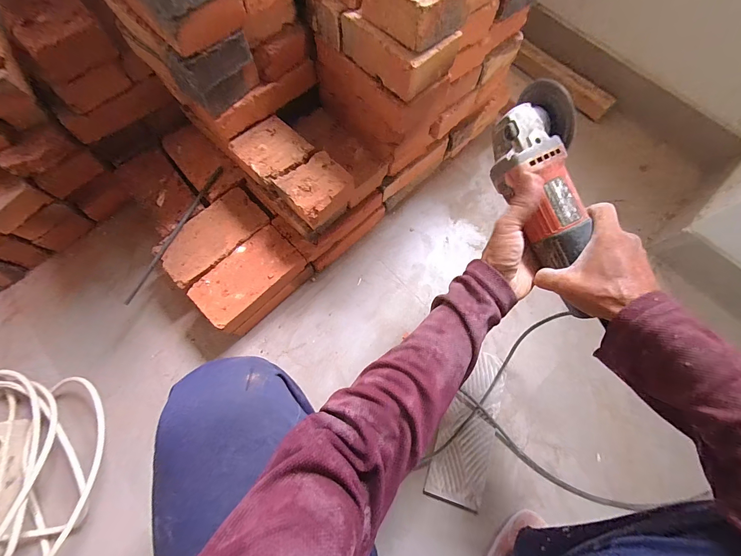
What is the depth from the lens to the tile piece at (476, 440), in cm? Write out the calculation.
Opposite edges: (482, 351), (450, 504)
Physical span across the view ≈ 28.0 cm
Span in the image = sqrt((482 - 450)^2 + (504 - 351)^2) = 156 px
Focal length ≈ 330 px
Depth = focal length * physical span / span in the image = 330 * 28.0 / 156 = 59.2 cm
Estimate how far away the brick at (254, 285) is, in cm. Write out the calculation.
Opposite edges: (204, 316), (288, 242)
Physical span across the view ≈ 20.4 cm
Span in the image = sqrt((288 - 204)^2 + (316 - 242)^2) = 112 px
Depth = focal length * physical span / span in the image = 330 * 20.4 / 112 = 60.1 cm
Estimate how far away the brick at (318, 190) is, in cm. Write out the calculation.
Opposite edges: (290, 208), (347, 171)
Physical span across the view ≈ 11.2 cm
Span in the image = sqrt((347 - 290)^2 + (208 - 171)^2) = 68 px
Depth = focal length * physical span / span in the image = 330 * 11.2 / 68 = 54.4 cm
